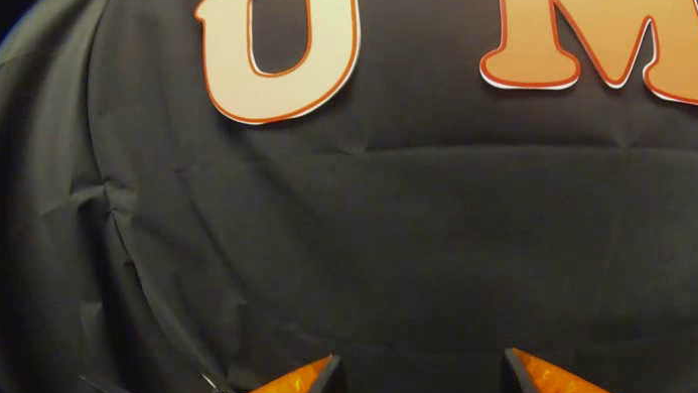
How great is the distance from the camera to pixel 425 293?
1.551 feet

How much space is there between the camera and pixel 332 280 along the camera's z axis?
1.744 ft

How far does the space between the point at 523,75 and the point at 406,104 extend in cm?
15.3

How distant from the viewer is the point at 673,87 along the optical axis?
9.36 inches

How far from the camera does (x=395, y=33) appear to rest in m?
0.368

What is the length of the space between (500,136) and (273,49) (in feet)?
1.169

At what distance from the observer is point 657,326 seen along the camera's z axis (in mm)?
328

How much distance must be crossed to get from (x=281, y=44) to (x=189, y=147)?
278mm

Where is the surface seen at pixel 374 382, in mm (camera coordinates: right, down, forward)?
(31, 455, 591)

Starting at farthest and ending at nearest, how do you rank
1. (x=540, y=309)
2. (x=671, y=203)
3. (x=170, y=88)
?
(x=170, y=88)
(x=540, y=309)
(x=671, y=203)

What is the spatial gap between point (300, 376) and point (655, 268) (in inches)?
20.62

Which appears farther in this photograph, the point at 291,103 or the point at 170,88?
the point at 170,88

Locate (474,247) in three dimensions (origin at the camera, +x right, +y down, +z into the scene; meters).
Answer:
(0.173, 0.080, 0.420)

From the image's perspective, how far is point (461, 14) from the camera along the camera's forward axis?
0.329m

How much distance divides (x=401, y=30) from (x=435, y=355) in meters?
0.602

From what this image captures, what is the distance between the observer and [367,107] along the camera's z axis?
414 millimetres

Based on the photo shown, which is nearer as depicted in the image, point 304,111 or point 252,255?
point 304,111

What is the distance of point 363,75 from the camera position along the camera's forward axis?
15.82 inches

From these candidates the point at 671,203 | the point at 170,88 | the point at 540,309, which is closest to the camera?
the point at 671,203

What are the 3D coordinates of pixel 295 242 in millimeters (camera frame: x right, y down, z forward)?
(-91, 85, 533)

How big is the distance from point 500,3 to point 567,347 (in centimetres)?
62.9

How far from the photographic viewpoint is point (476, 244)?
41.8cm

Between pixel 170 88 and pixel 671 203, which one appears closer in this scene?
pixel 671 203
